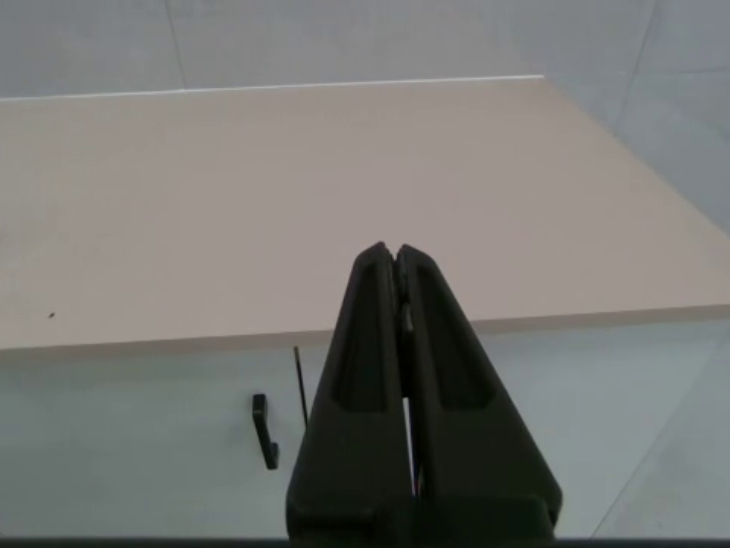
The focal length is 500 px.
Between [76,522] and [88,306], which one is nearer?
[88,306]

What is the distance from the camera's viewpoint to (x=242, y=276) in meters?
0.45

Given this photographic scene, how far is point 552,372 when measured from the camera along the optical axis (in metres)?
0.47

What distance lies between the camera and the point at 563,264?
467mm

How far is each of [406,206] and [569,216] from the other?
0.569 ft

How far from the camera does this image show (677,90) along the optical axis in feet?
3.18

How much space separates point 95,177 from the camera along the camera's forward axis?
597 mm

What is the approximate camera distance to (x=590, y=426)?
1.791 feet

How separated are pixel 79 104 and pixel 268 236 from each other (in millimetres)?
546

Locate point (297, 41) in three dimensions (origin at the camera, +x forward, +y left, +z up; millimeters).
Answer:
(836, 116, 394)

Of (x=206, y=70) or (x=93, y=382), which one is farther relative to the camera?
(x=206, y=70)

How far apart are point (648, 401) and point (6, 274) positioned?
0.65 m

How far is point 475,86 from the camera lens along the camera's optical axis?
0.86 metres

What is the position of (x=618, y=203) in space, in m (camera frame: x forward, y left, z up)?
(0.549, -0.281, 0.078)

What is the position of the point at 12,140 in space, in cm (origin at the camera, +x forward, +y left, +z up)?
(69.4, 50.4, 19.1)

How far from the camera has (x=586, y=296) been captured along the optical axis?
17.07 inches

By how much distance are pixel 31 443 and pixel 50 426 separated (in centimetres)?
4.2

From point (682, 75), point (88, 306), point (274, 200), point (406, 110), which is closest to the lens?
point (88, 306)

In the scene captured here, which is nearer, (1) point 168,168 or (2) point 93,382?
(2) point 93,382

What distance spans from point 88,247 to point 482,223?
398mm

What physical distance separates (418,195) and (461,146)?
14.4cm

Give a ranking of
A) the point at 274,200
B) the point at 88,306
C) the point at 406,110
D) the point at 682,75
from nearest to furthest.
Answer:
the point at 88,306
the point at 274,200
the point at 406,110
the point at 682,75

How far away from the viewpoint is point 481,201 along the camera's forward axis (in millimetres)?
548
